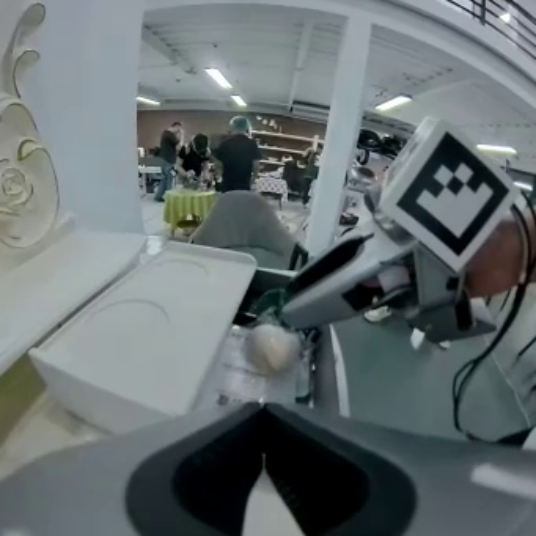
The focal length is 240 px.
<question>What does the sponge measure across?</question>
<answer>Around 5.9 centimetres across.</answer>
